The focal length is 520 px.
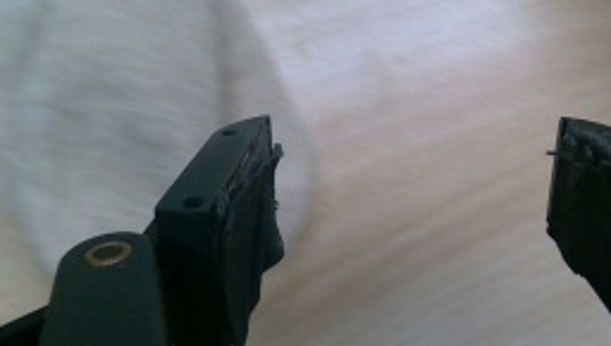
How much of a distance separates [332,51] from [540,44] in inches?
2.99

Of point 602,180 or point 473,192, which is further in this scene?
point 473,192

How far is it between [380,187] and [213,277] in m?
0.105

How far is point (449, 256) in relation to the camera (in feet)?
0.570

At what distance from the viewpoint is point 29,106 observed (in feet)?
0.553

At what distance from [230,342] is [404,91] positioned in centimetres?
11.7

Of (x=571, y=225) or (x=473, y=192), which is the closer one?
(x=571, y=225)

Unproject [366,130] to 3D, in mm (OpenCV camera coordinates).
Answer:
(21, -15, 174)

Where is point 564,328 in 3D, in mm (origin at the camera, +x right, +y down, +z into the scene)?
(91, 55, 175)

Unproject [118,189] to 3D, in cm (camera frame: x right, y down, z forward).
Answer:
(-5.8, 0.5, 16.9)

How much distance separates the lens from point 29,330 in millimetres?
69

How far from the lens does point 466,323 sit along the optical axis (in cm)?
17.3

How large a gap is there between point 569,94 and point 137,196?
0.152 metres

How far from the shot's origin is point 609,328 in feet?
0.575

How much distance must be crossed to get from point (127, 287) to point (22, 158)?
0.122 m

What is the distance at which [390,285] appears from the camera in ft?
0.566

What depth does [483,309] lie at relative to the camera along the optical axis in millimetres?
174

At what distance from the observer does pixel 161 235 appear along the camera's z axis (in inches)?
2.99

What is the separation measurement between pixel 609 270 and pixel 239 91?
123 millimetres

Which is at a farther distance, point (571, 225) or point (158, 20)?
point (158, 20)

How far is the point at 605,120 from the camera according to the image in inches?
6.98
